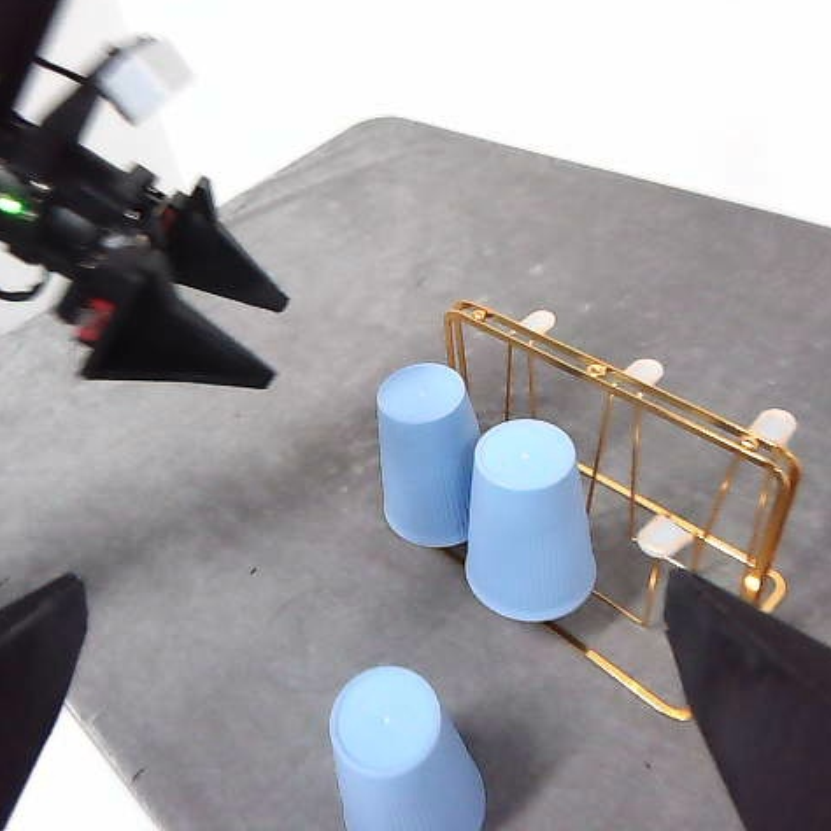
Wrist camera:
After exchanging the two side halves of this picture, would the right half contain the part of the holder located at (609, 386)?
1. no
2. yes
1.
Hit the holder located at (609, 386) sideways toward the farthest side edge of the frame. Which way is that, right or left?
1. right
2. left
2.
